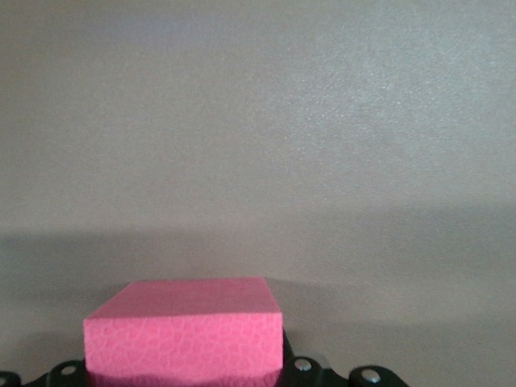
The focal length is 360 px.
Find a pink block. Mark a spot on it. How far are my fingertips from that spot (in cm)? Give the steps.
Where the fingertips would meet: at (196, 327), depth ≈ 16.4 cm
Pink block: at (182, 349), depth ≈ 10.5 cm
Ahead = object depth - fingertip depth = 10.5 - 16.4 = -5.9 cm
Right of the fingertips ≈ 0.0 cm
Down from the fingertips ≈ -1.5 cm
Total distance = sqrt(ahead^2 + right^2 + down^2) = sqrt((-5.9)^2 + 0.0^2 + (-1.5)^2) = 6.1 cm
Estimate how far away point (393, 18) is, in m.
0.154
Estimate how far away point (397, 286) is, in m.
0.162
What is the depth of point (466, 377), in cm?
16.3
